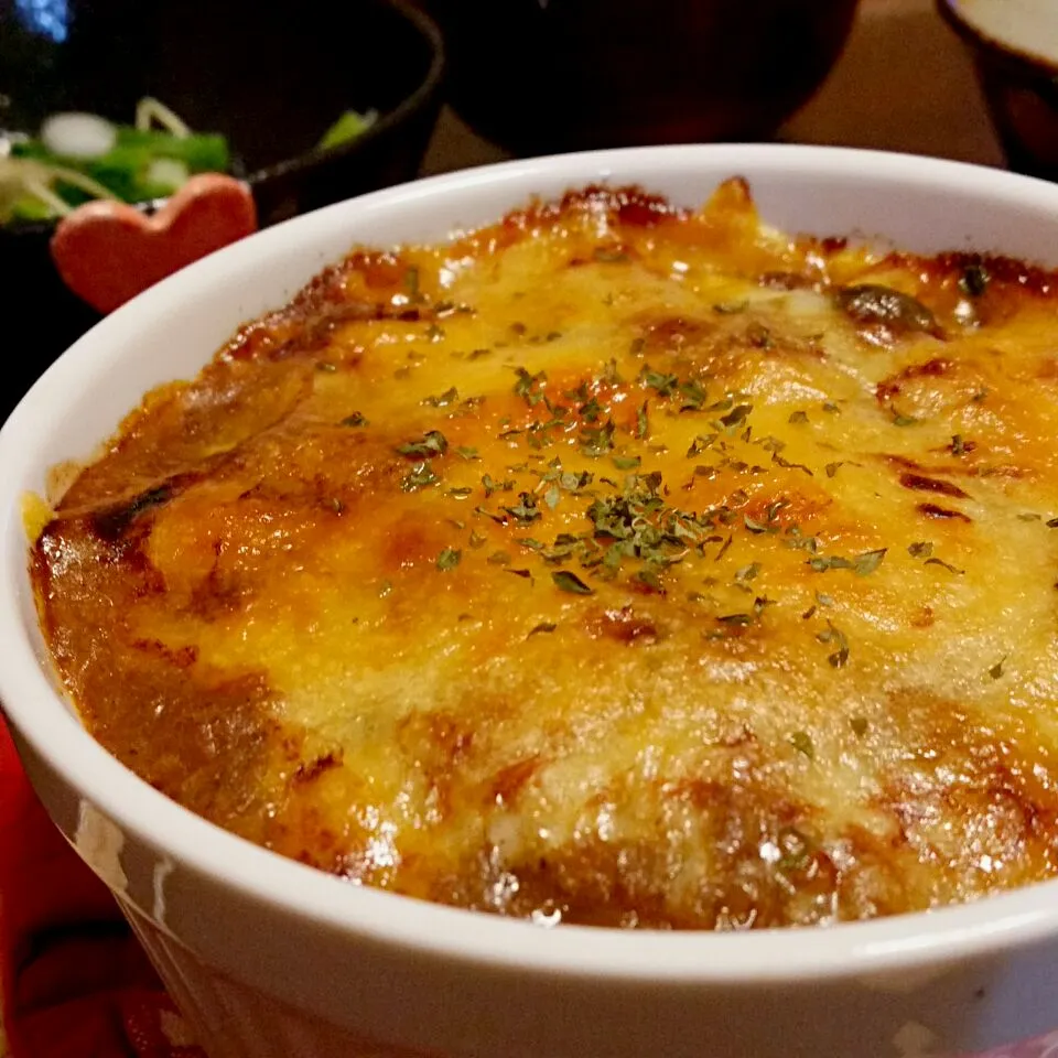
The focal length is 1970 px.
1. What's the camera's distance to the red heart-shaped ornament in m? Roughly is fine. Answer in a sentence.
From where the picture was taken, the red heart-shaped ornament is about 0.26m away.
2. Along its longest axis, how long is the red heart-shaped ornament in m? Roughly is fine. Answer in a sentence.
The actual length of the red heart-shaped ornament is close to 0.03m.
